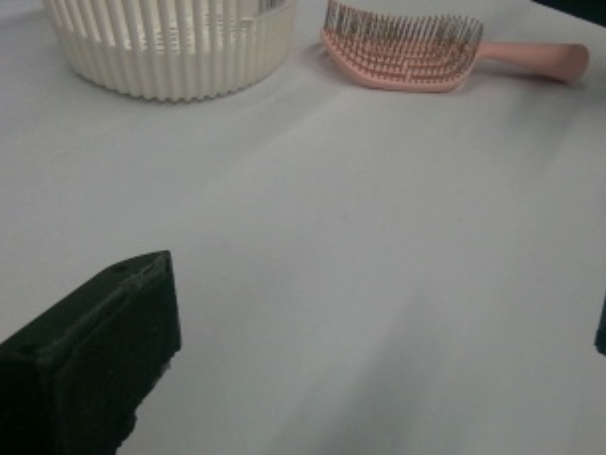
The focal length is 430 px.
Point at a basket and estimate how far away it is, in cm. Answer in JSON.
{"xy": [173, 44], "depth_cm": 22.1}
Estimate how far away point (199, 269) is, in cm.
18.1
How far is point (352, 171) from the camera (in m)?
0.241
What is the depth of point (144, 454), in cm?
13.3
